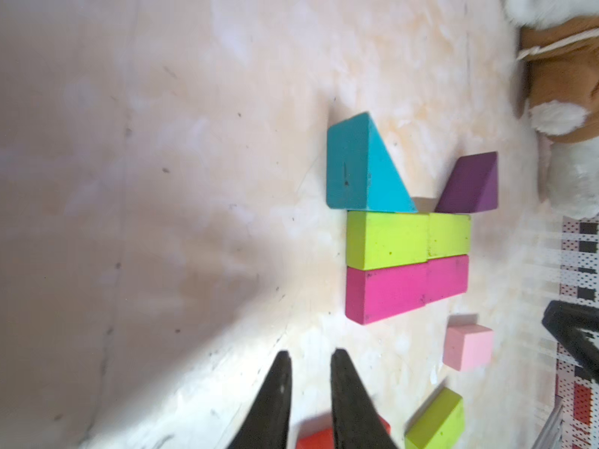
Q: Pixel 294,374 closer than 64 millimeters to the lens?
A: No.
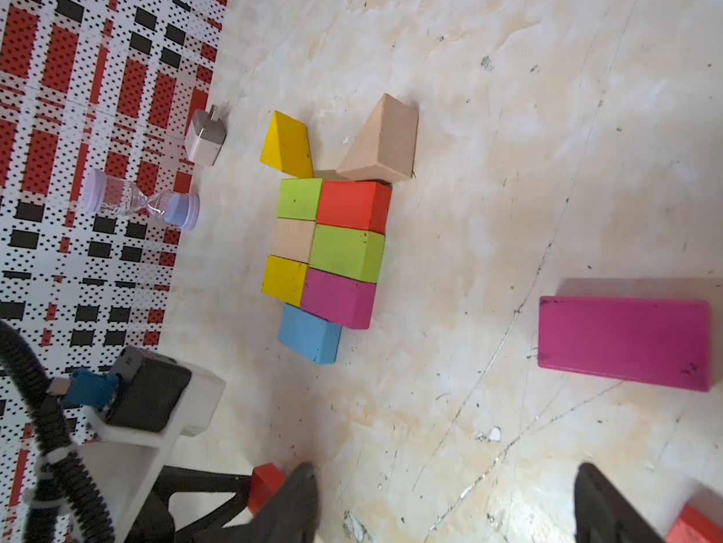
Q: Pixel 33,296 closer than 1000 millimeters to the lens?
A: Yes.
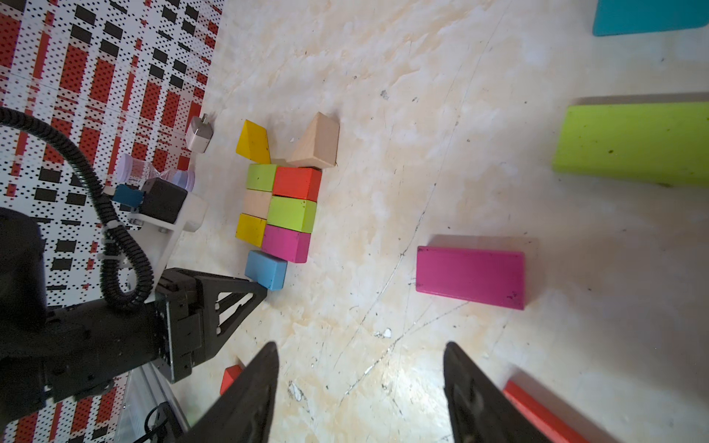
Q: Pixel 359,154 closer than 98 millimeters to the lens?
A: No.
